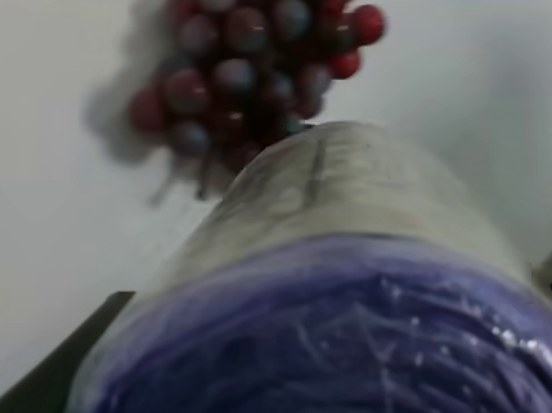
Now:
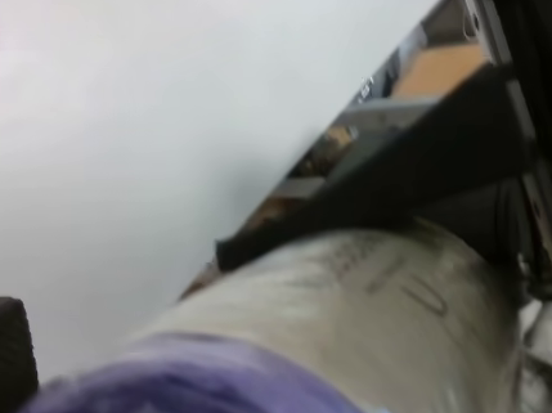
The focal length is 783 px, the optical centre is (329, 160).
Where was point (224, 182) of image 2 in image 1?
out of view
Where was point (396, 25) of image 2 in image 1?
out of view
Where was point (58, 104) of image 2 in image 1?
[425, 94]
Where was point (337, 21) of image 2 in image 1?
out of view
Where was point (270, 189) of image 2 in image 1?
out of view
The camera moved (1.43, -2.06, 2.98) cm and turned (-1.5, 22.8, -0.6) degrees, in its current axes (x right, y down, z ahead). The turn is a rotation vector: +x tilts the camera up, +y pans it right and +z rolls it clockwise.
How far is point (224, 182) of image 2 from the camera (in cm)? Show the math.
In image 1: out of view, so can't triangulate
Depth by eye ≈ 48.0 cm
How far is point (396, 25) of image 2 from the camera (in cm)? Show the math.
In image 1: out of view, so can't triangulate
Depth by eye ≈ 65.8 cm
